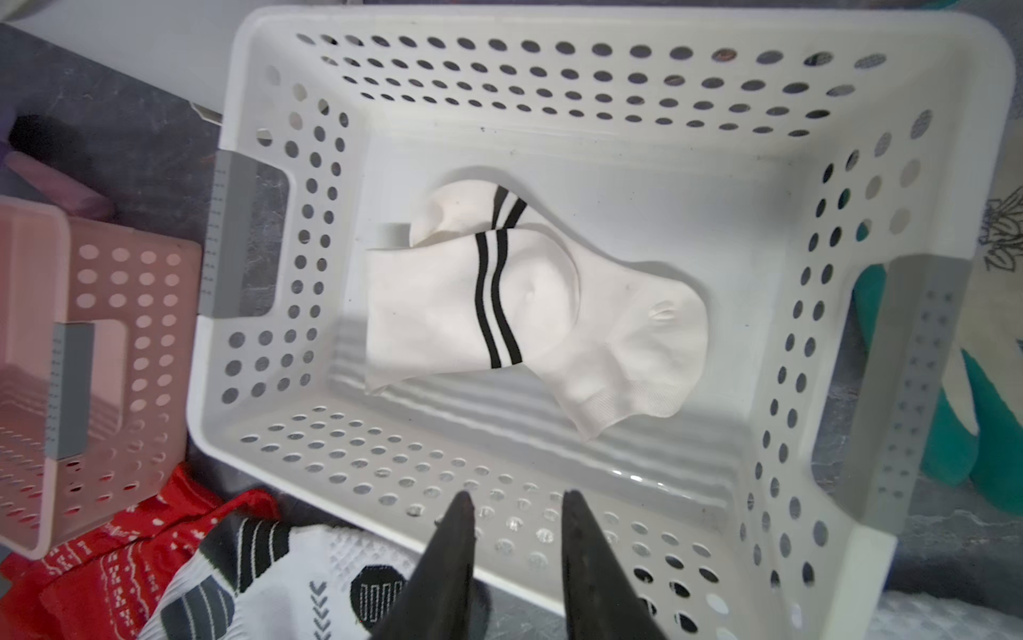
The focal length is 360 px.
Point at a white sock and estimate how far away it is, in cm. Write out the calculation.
Pixel: (474, 301)
Edges: (367, 322), (577, 286)
Size in pixels = √((577 − 367)² + (322 − 286)²) = 213 px
True size ≈ 13.1 cm
Distance from the camera = focal length × true size / size in pixels = 360 × 13.1 / 213 = 22.1 cm
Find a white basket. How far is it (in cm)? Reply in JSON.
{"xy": [690, 201], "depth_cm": 19.0}
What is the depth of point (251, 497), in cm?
27.8
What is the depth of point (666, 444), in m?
0.20
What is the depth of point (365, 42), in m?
0.17
